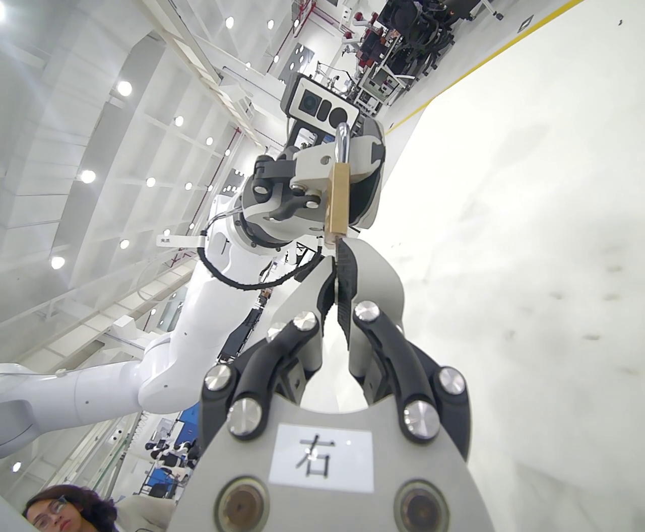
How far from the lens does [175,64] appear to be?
11.792 feet

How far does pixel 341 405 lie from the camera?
333 millimetres

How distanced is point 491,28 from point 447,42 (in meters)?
1.18

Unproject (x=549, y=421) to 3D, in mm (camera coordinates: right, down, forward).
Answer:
(132, 99, 121)

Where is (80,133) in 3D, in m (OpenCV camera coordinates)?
(-2.862, -1.388, 2.703)

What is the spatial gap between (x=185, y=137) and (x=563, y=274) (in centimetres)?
562.1

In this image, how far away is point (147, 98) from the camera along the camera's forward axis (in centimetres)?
343.8

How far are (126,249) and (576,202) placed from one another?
5605 mm

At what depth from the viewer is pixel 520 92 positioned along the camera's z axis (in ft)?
0.87

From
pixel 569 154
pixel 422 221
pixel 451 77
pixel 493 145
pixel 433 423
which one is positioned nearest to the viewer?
pixel 433 423

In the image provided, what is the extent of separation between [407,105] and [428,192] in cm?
391.6

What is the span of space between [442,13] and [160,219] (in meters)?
5.78

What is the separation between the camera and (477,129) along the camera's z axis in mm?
322

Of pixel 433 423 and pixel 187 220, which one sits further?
pixel 187 220

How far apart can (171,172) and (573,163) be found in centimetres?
560.0

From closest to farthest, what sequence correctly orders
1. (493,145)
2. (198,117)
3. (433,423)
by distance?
(433,423) → (493,145) → (198,117)

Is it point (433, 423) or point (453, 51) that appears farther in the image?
point (453, 51)

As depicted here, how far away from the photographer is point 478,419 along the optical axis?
6.23 inches

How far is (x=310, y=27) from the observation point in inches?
205.23

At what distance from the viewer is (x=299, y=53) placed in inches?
215.64

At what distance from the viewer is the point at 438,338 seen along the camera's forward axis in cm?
23.0

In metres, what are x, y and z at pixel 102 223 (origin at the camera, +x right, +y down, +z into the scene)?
(-3.355, -0.399, 3.594)

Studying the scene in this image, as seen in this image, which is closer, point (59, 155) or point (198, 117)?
point (59, 155)
